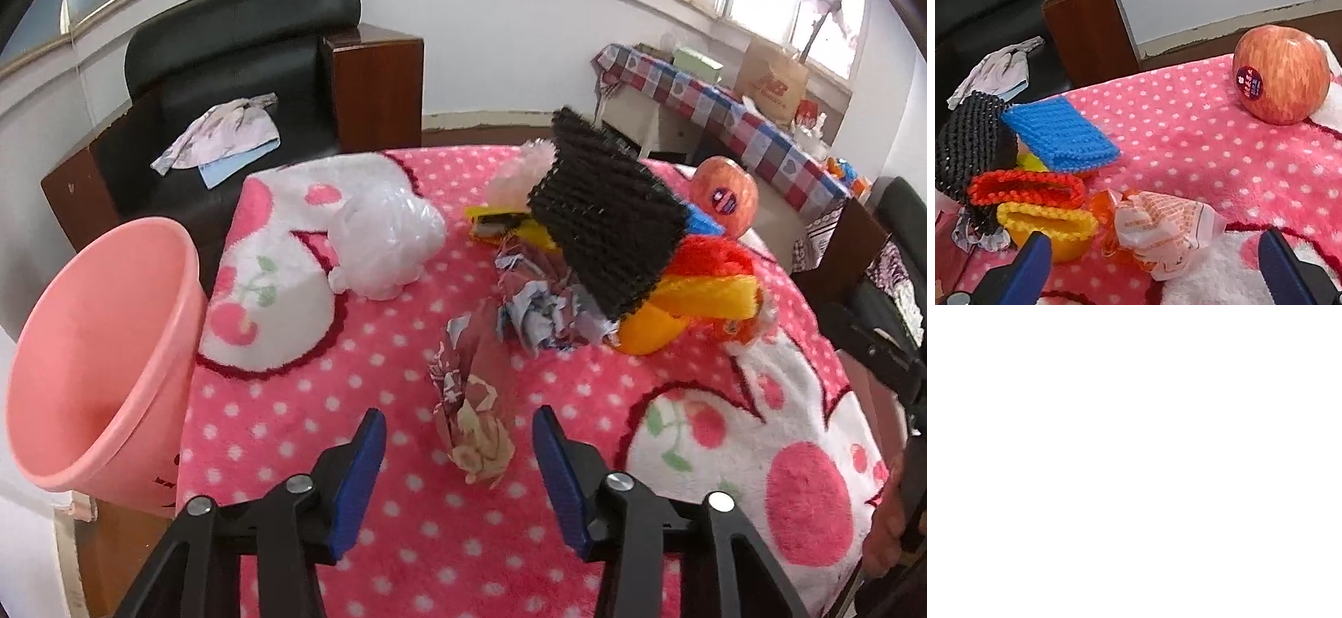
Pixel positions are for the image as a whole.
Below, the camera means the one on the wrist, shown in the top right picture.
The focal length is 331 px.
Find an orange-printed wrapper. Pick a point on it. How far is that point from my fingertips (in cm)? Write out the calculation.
Where the fingertips would meet: at (1157, 236), depth ≈ 12.9 cm
Orange-printed wrapper: at (1169, 227), depth ≈ 16.2 cm
Forward = object depth - fingertip depth = 16.2 - 12.9 = 3.3 cm
Right of the fingertips ≈ 0.6 cm
Down from the fingertips ≈ 0.4 cm
Total distance = √(forward² + right² + down²) = √(3.3² + 0.6² + 0.4²) = 3.4 cm
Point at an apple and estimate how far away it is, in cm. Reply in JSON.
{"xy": [1281, 82], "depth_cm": 22.4}
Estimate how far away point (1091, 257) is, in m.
0.216
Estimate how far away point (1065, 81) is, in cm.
84.1
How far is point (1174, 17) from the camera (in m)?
1.522
